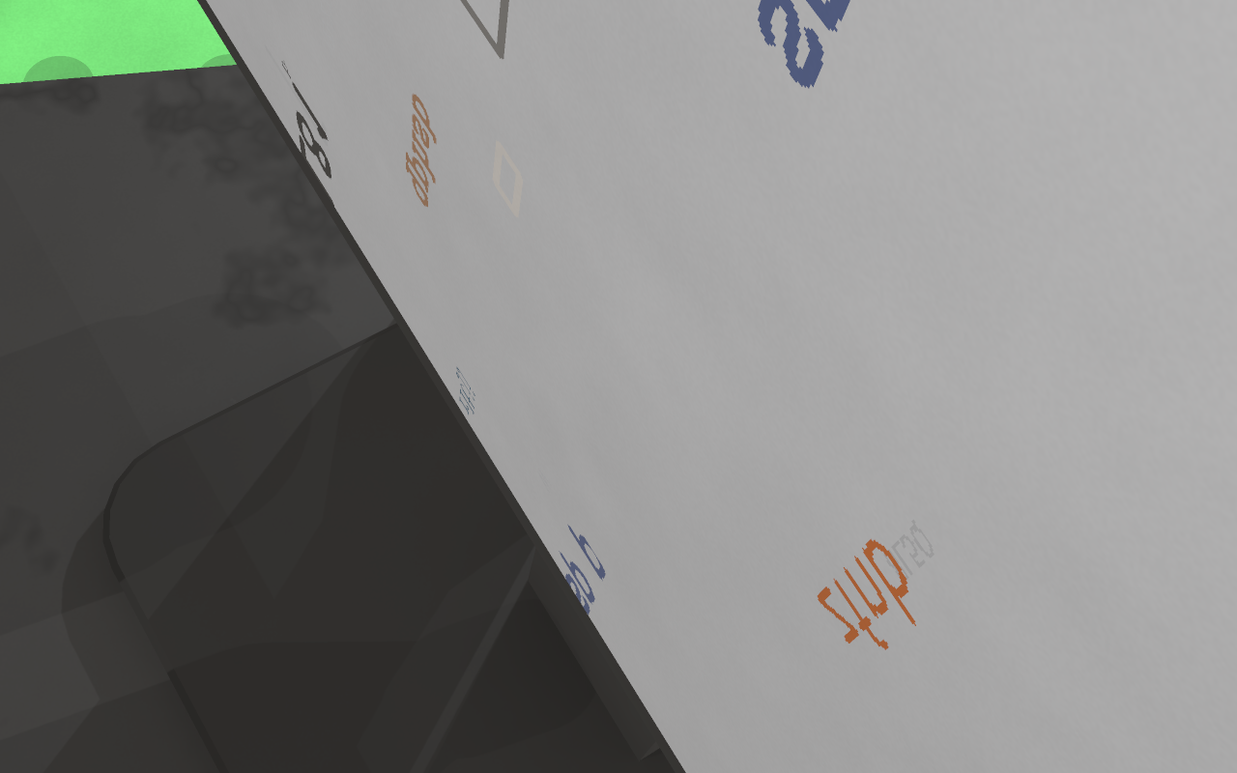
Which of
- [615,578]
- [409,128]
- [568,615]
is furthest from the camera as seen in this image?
[568,615]

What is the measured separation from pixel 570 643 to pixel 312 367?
0.342 ft

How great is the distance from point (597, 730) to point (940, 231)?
0.930 ft

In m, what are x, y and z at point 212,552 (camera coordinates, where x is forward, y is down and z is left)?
(0.400, 0.043, 0.105)

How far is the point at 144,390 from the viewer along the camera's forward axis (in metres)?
0.425

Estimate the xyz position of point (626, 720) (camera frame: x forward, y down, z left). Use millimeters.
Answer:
(382, 83, -2)

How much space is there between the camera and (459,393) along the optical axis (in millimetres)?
325

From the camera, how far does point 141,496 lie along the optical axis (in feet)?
1.322

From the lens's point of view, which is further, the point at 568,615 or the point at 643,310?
the point at 568,615

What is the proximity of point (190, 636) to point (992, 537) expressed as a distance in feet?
0.937

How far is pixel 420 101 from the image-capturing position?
0.816 feet

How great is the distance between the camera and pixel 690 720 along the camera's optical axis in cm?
28.5

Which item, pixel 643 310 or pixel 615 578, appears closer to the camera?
pixel 643 310

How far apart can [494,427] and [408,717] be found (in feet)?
0.367

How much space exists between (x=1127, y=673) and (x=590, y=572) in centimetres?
16.8

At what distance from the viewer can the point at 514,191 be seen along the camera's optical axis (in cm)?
22.8

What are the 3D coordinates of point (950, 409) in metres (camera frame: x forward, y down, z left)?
(0.145, 0.002, -0.031)

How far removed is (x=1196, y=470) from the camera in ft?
0.382

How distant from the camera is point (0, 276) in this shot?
43.2 cm

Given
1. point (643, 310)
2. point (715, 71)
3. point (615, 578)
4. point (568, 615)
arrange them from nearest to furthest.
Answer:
point (715, 71) → point (643, 310) → point (615, 578) → point (568, 615)

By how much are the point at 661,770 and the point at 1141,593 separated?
0.275 metres

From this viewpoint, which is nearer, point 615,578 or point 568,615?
point 615,578

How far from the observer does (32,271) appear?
17.08 inches
